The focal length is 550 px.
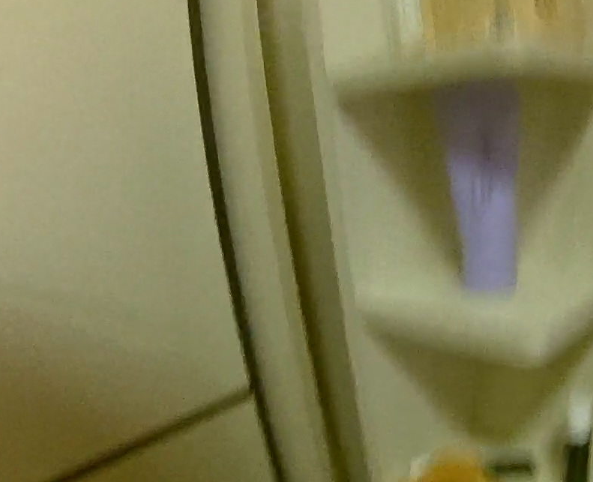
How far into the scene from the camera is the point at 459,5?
0.782ft

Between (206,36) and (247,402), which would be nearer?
(206,36)

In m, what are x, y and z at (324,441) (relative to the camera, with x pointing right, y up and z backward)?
(0.024, -0.183, -0.497)

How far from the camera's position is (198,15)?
48.1cm

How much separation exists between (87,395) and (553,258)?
36.6 cm

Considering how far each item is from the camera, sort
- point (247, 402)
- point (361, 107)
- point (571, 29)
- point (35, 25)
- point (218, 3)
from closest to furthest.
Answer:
point (571, 29) < point (361, 107) < point (35, 25) < point (218, 3) < point (247, 402)

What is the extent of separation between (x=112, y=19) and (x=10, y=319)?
25.0 cm

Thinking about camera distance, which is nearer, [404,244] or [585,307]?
[585,307]

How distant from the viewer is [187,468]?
48.4 cm

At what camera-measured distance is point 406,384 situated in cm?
33.3

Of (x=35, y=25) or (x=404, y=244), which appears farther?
(x=35, y=25)

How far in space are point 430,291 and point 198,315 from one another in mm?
246

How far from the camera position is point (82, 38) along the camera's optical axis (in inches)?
16.53

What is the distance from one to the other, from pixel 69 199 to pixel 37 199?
0.027 m

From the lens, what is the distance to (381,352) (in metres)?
0.319

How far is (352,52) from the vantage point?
293 millimetres

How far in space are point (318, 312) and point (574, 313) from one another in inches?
11.14

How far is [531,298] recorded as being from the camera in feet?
0.878

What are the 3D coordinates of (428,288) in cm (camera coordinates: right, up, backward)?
(7.5, -2.6, -31.6)

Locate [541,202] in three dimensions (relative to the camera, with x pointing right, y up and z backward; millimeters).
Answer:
(135, 26, -297)

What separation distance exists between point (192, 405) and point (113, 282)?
134 millimetres

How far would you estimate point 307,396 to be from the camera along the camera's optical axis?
1.593 ft

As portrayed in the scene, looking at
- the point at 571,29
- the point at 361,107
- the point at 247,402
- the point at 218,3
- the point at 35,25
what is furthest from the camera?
the point at 247,402
